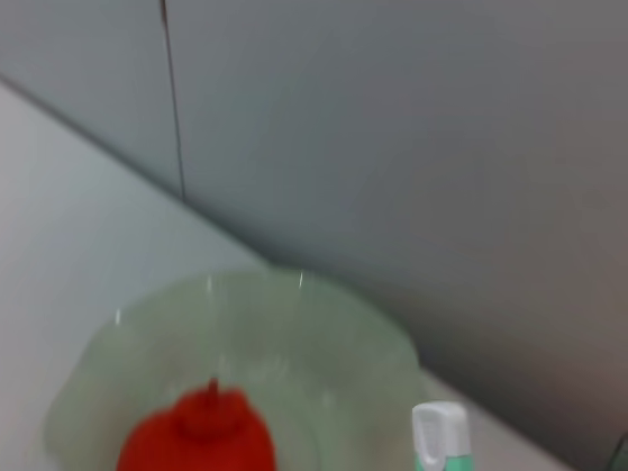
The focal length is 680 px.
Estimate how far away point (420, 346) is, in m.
0.510
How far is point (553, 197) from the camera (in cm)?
37.3
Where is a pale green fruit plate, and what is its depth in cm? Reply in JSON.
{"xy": [321, 363], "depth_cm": 46.1}
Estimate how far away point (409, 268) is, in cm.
47.7
